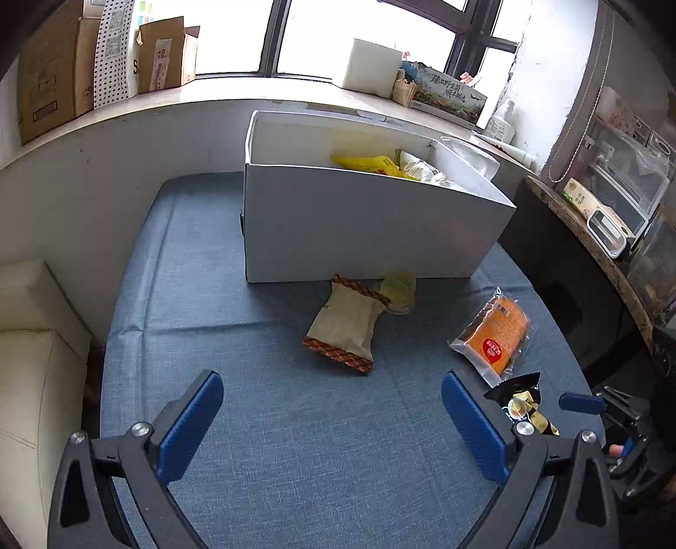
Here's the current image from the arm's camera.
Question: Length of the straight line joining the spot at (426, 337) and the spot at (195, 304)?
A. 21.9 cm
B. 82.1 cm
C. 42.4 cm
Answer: A

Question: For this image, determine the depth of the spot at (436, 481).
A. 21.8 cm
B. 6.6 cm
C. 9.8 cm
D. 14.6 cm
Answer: D

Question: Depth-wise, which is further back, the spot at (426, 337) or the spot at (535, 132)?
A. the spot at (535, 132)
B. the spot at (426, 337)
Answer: A

